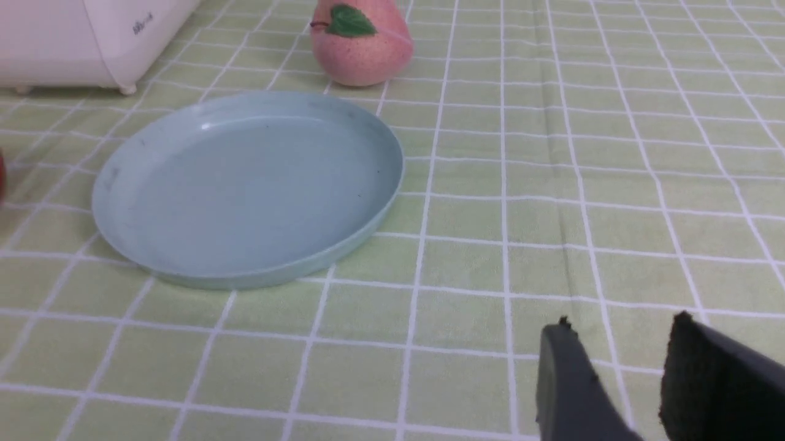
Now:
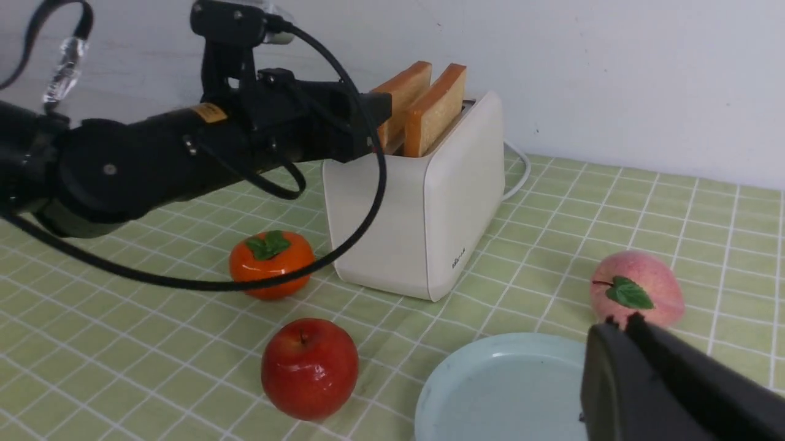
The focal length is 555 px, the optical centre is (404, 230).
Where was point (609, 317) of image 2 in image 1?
[336, 65]
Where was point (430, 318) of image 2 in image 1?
[123, 112]
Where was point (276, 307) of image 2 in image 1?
out of view
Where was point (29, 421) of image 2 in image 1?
out of view
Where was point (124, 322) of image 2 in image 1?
out of view
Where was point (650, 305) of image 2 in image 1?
[372, 31]
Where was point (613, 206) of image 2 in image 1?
out of view
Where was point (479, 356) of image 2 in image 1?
[186, 129]
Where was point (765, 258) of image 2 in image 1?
[490, 13]
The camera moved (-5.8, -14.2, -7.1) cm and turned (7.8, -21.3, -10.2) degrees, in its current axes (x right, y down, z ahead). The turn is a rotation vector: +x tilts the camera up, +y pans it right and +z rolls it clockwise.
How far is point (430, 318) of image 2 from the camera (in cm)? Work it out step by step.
Match in image 1: (123, 112)
Lens distortion: small
Without the rotation = (123, 112) rotated by (-7.8, 21.3, 10.2) degrees = (368, 172)
Parallax in y = 172 - 318 = -146 px
Pixels from centre = 172 - 230 = -58 px
Depth = (focal length * move down - pixels from centre * move ahead) / parallax = (555 * (-14.2) - (-58) * (-7.1)) / (-146) = (-7881 - 411.8) / (-146) = -8292.8 / (-146) = 56.8 cm
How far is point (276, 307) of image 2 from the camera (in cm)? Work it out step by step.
Match in image 1: out of view, so can't triangulate
Depth by eye ~ 60.6 cm
